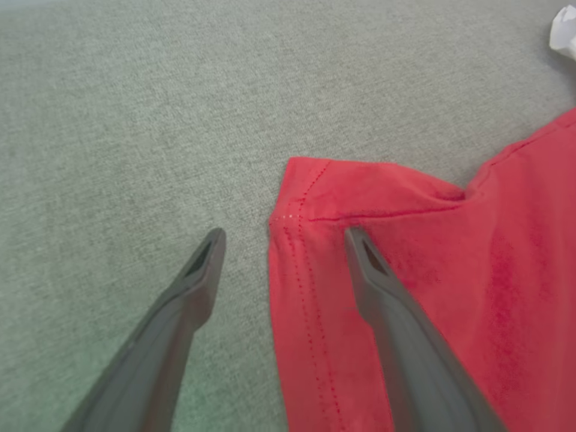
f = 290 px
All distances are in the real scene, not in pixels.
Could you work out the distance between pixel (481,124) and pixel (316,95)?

Just about 10.0 centimetres.

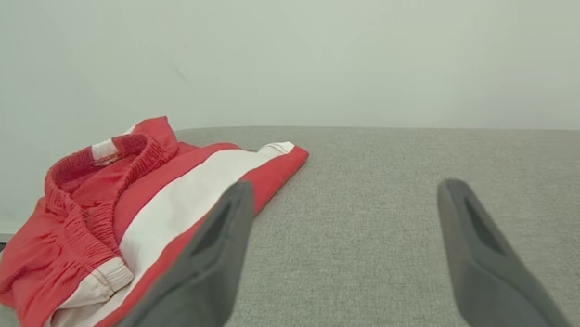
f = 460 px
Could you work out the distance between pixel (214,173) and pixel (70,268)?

Just about 12.8 centimetres.

